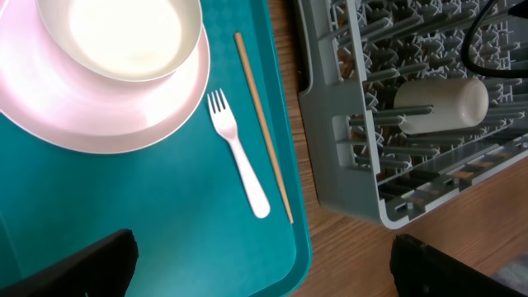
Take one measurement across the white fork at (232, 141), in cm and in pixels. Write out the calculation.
True span ≈ 15.7 cm
Edges: (212, 92), (263, 217)
Apparent span = √((263 - 212)² + (217 - 92)²) = 135 px
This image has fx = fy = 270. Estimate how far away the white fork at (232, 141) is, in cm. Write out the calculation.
Distance = focal length × true span / apparent span = 270 × 15.7 / 135 = 31.4 cm
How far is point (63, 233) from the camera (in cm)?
24.8
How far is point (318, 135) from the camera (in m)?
0.33
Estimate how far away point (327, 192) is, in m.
0.35
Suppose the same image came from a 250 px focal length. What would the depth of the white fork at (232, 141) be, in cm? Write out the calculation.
Distance = focal length × true span / apparent span = 250 × 15.7 / 135 = 29.1 cm
